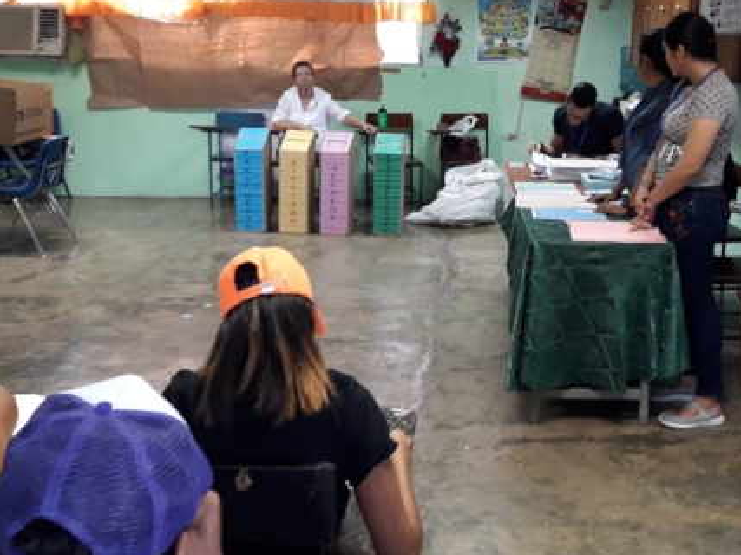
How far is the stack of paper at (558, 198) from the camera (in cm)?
451.2
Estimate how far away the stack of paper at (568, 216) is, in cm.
416.8
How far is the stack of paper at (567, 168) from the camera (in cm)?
525.8
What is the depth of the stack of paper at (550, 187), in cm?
481.2
